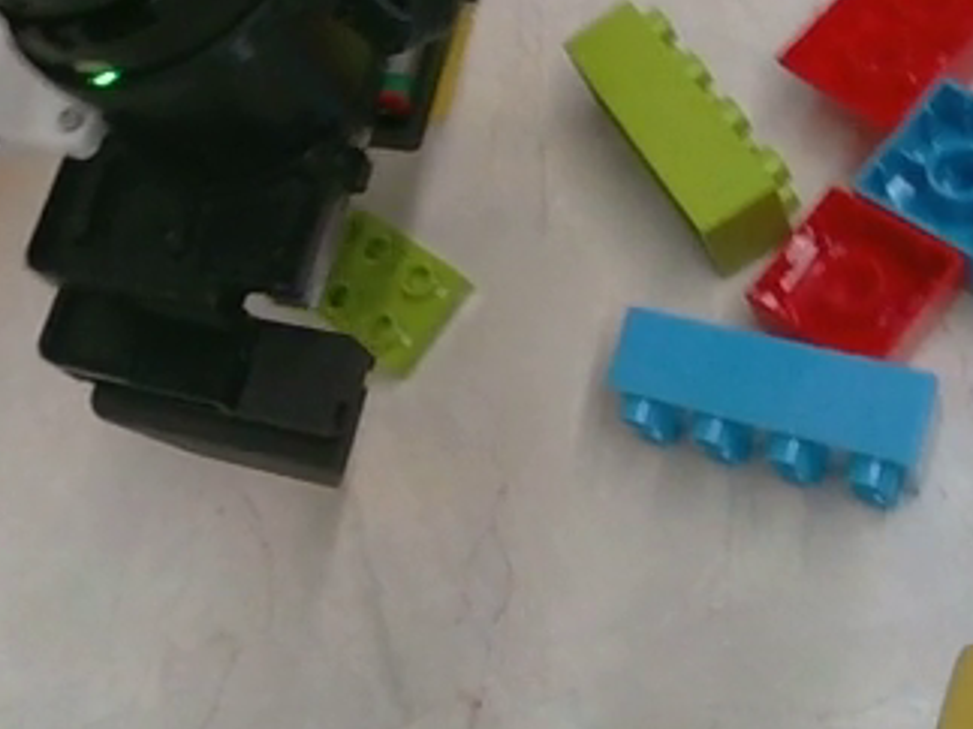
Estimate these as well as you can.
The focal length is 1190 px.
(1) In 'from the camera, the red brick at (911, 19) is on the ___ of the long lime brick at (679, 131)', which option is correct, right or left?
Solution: right
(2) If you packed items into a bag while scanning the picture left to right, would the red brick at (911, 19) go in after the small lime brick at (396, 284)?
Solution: yes
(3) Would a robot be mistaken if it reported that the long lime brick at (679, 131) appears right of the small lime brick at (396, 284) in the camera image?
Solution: no
